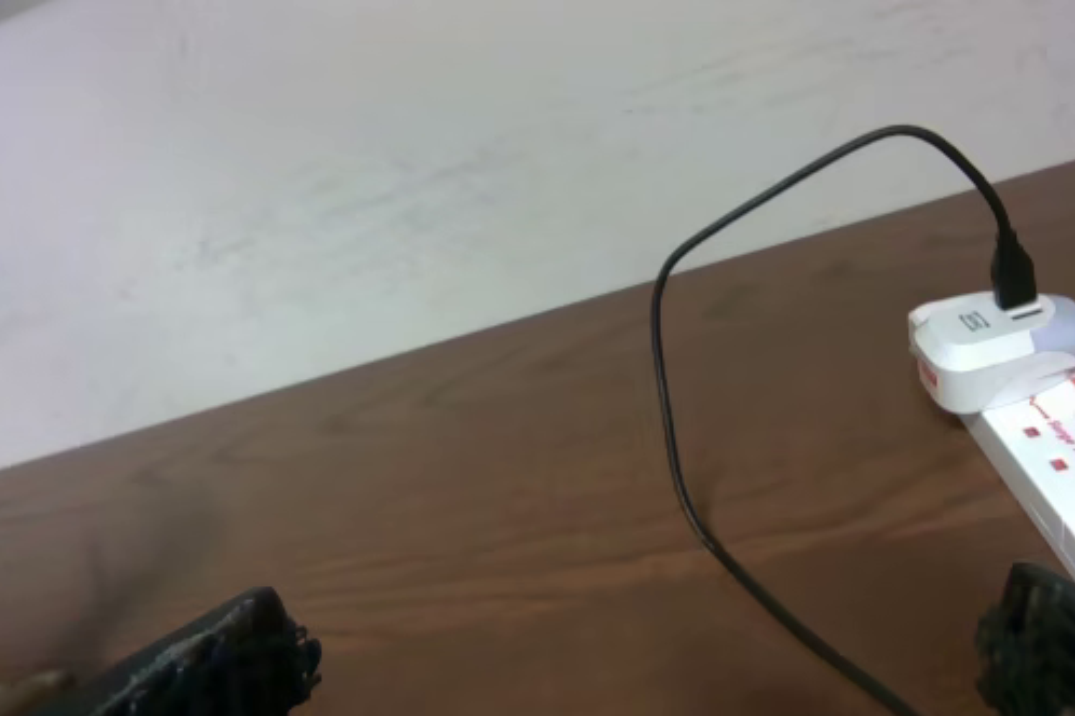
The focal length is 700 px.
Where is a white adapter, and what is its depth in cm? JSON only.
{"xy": [994, 354], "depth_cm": 30.1}
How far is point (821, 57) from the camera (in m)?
0.506
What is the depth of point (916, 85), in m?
0.514
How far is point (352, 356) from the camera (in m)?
0.655
